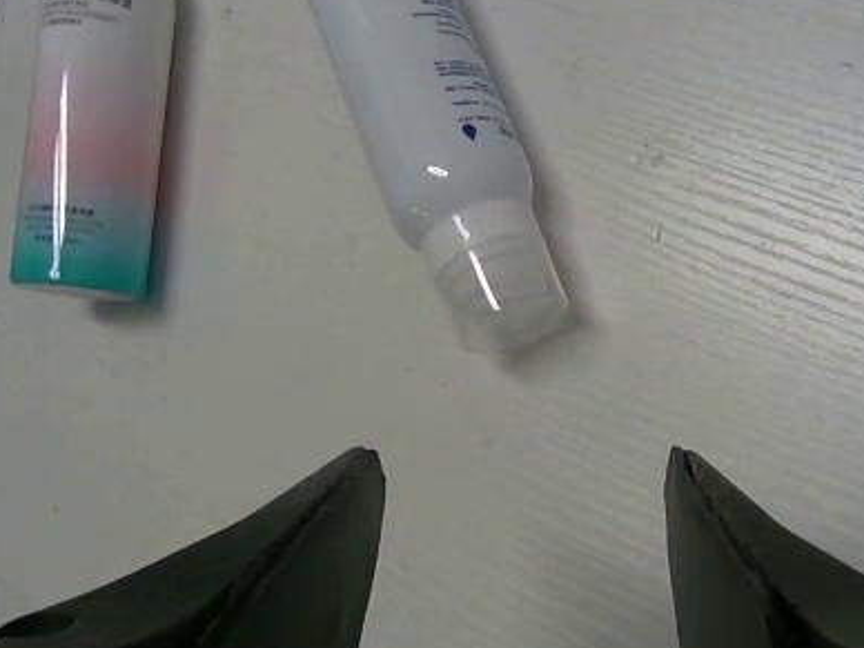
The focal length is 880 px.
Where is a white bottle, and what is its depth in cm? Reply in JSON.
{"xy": [437, 132], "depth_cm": 23.8}
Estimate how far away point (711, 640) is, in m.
0.11
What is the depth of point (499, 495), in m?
0.27
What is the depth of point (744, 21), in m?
0.25
